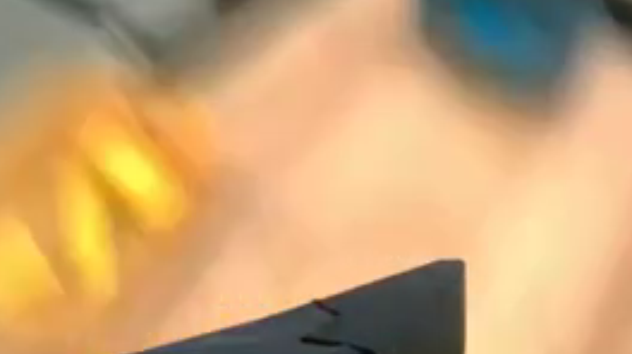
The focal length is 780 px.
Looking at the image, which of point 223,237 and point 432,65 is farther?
point 432,65

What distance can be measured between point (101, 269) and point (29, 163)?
7.7 cm

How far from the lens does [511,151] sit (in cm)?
54.7

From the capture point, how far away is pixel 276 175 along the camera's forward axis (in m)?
0.52

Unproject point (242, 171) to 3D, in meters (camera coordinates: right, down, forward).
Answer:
(-0.043, -0.004, 0.519)

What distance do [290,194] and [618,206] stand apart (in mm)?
224

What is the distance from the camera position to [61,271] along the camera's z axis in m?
0.43

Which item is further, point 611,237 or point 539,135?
point 539,135

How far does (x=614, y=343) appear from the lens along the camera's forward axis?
1.429 ft

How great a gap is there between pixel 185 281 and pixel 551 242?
22.4cm

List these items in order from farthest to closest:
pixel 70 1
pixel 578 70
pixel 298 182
pixel 70 1 → pixel 578 70 → pixel 298 182

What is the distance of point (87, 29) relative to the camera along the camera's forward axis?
6.465ft

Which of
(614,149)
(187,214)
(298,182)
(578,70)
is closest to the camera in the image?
(187,214)

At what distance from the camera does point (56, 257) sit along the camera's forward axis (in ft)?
1.46

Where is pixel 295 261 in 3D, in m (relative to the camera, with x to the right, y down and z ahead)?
(-0.009, 0.049, 0.469)

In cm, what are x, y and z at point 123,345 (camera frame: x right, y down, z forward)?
(-9.4, 8.6, 42.8)

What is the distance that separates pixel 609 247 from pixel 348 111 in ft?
0.68

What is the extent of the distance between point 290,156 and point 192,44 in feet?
0.40

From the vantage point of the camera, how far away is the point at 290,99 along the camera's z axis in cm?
57.2

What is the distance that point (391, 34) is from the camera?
63.6 centimetres

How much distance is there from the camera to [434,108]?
57.4 cm

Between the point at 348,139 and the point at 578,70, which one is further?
the point at 578,70

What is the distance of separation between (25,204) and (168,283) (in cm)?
9.3
